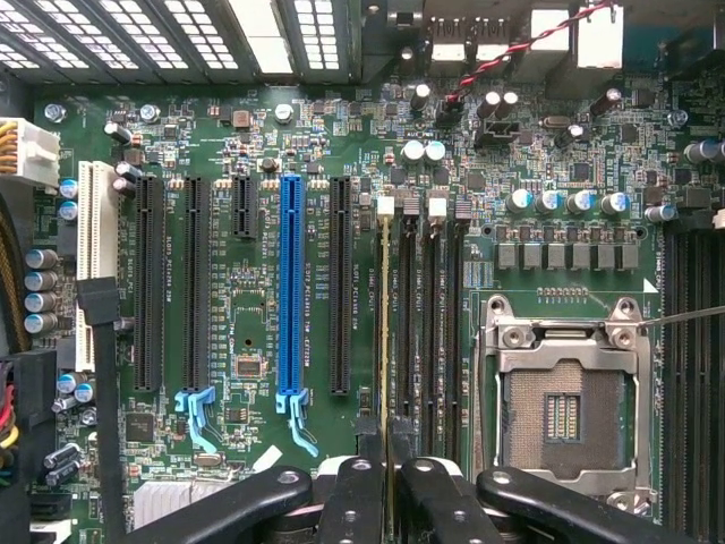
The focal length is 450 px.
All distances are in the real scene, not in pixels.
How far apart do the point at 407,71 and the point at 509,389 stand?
143 mm

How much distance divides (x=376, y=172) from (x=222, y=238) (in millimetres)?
73

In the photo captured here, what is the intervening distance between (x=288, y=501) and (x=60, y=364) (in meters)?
0.15

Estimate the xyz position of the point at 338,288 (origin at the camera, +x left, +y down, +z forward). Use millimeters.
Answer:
(10, 5, 189)

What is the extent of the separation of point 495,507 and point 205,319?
14.1cm

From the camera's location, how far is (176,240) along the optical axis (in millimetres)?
194

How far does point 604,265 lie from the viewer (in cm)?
18.6

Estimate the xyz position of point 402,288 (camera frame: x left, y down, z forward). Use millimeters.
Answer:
(-18, 5, 191)

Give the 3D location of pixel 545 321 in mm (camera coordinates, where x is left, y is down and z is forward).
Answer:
(-78, 19, 189)

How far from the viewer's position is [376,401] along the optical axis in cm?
19.2

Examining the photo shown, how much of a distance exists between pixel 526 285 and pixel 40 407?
21.0 centimetres

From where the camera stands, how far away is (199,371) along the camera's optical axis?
0.19 meters

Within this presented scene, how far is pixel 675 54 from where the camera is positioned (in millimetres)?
189

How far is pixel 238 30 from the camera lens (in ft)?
0.50

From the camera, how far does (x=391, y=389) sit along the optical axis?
0.623 feet

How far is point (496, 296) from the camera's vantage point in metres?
0.19

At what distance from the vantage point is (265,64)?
0.18 metres

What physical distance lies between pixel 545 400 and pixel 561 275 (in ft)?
0.18
